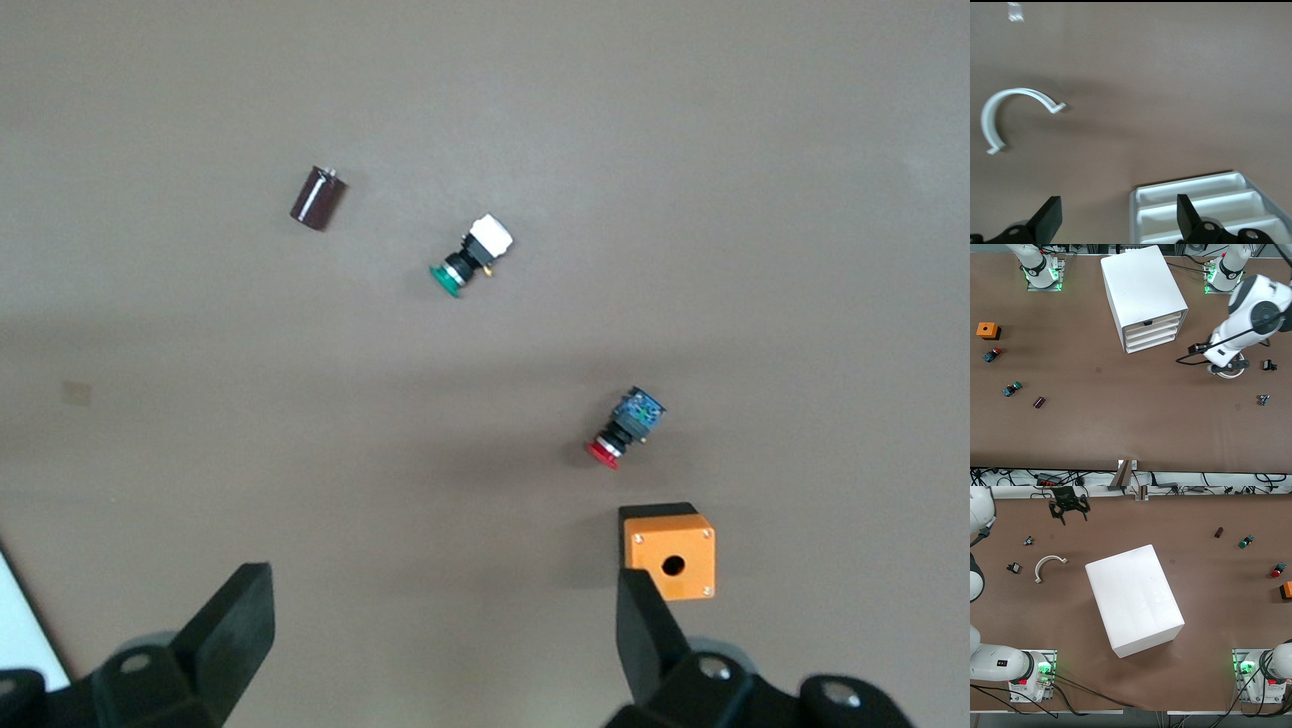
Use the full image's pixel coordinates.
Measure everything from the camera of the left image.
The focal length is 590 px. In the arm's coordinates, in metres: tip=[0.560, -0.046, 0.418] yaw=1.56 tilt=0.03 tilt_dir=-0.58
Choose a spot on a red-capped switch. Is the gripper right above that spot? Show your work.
Red-capped switch: at (624, 425)
Where the gripper would land: (479, 367)
Offset right in the picture ≈ 0.139 m
Offset up in the picture ≈ -0.053 m
Picture right, in the arm's axes = (cos(yaw), sin(yaw)) = (cos(1.56), sin(1.56)) = (0.011, 1.000)
Picture up, in the arm's axes = (-sin(yaw), cos(yaw)) = (-1.000, 0.011)
Move = offset right * picture right + offset up * picture up = 0.139 * (0.011, 1.000) + (-0.053) * (-1.000, 0.011) = (0.055, 0.138) m
Goal = tip + move = (0.560, -0.046) + (0.055, 0.138) = (0.615, 0.092) m
Distance to move = sqrt(0.055^2 + 0.138^2) = 0.149 m
Lined up (within 0.02 m)? 0.149 >= 0.02, so no
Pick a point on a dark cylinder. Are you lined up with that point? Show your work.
Dark cylinder: at (317, 196)
Where the gripper would land: (479, 367)
Offset right in the picture ≈ -0.146 m
Offset up in the picture ≈ 0.162 m
Picture right, in the arm's axes = (cos(yaw), sin(yaw)) = (cos(1.56), sin(1.56)) = (0.011, 1.000)
Picture up, in the arm's axes = (-sin(yaw), cos(yaw)) = (-1.000, 0.011)
Move = offset right * picture right + offset up * picture up = -0.146 * (0.011, 1.000) + 0.162 * (-1.000, 0.011) = (-0.164, -0.144) m
Goal = tip + move = (0.560, -0.046) + (-0.164, -0.144) = (0.396, -0.190) m
Distance to move = sqrt((-0.164)^2 + (-0.144)^2) = 0.218 m
Lined up (within 0.02 m)? 0.218 >= 0.02, so no
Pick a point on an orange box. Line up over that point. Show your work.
Orange box: at (670, 549)
Where the gripper would land: (479, 367)
Offset right in the picture ≈ 0.177 m
Offset up in the picture ≈ -0.164 m
Picture right, in the arm's axes = (cos(yaw), sin(yaw)) = (cos(1.56), sin(1.56)) = (0.011, 1.000)
Picture up, in the arm's axes = (-sin(yaw), cos(yaw)) = (-1.000, 0.011)
Move = offset right * picture right + offset up * picture up = 0.177 * (0.011, 1.000) + (-0.164) * (-1.000, 0.011) = (0.166, 0.175) m
Goal = tip + move = (0.560, -0.046) + (0.166, 0.175) = (0.726, 0.129) m
Distance to move = sqrt(0.166^2 + 0.175^2) = 0.241 m
Lined up before moving (within 0.02 m)? 0.241 >= 0.02, so no
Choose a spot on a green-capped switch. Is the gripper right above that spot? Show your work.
Green-capped switch: at (468, 254)
Where the gripper would land: (479, 367)
Offset right in the picture ≈ -0.009 m
Offset up in the picture ≈ 0.110 m
Picture right, in the arm's axes = (cos(yaw), sin(yaw)) = (cos(1.56), sin(1.56)) = (0.011, 1.000)
Picture up, in the arm's axes = (-sin(yaw), cos(yaw)) = (-1.000, 0.011)
Move = offset right * picture right + offset up * picture up = -0.009 * (0.011, 1.000) + 0.110 * (-1.000, 0.011) = (-0.110, -0.008) m
Goal = tip + move = (0.560, -0.046) + (-0.110, -0.008) = (0.450, -0.054) m
Distance to move = sqrt((-0.110)^2 + (-0.008)^2) = 0.110 m
Lined up (within 0.02 m)? 0.110 >= 0.02, so no
